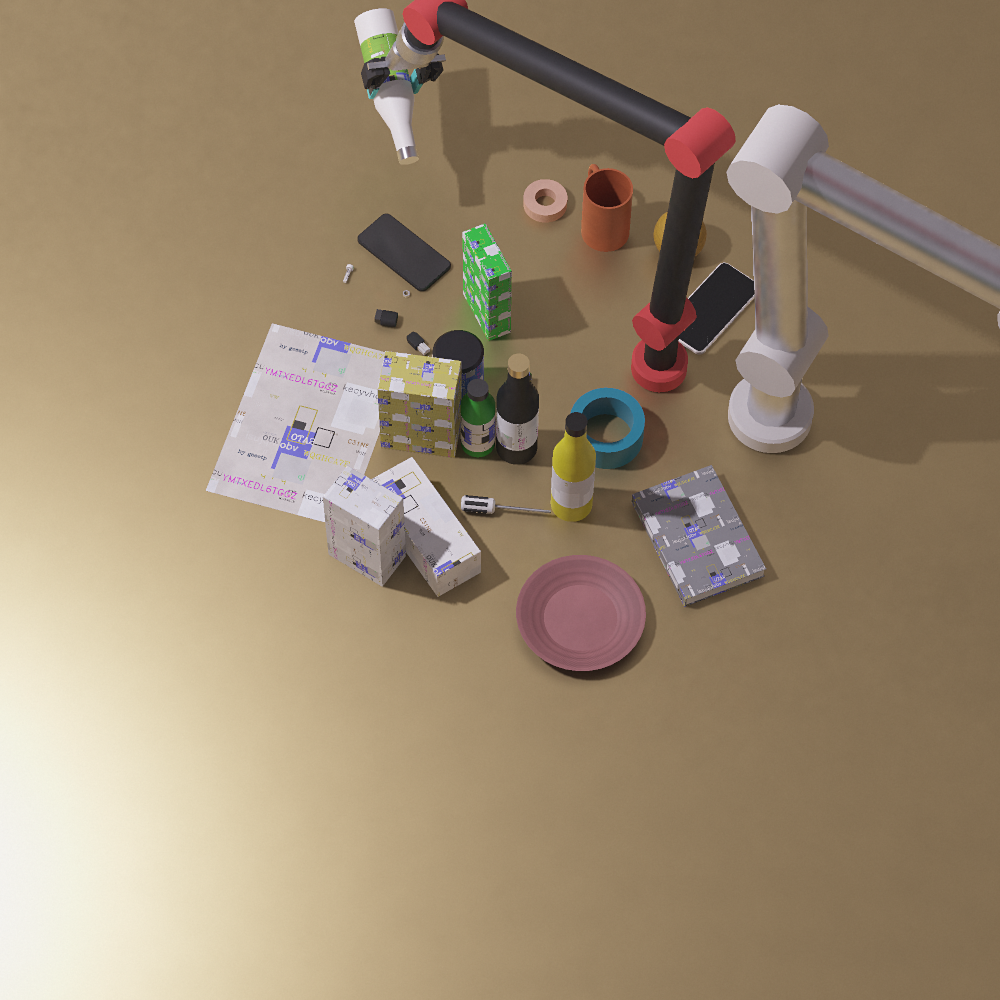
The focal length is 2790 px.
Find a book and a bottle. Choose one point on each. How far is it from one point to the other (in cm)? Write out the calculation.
Book: at (698, 535), depth ≈ 395.2 cm
Bottle: at (517, 414), depth ≈ 391.1 cm
Difference in the image plane ≈ 30.8 cm
Depth difference = 395.2 - 391.1 = 4.1 cm
Distance = √(difference in the image plane² + depth difference²) = √(30.8² + 4.1²) = 31.1 cm
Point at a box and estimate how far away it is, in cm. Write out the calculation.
Position in the image: (432, 530)
Edges: (386, 471), (464, 581)
Size in the image = √((464 - 386)² + (581 - 471)²) = 135 px
Physical size ≈ 19.3 cm
Depth = focal length · physical size / size in the image = 2790 · 19.3 / 135 = 398.9 cm
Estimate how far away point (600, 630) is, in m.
3.901
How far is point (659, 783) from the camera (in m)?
3.794
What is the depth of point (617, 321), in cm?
415.3
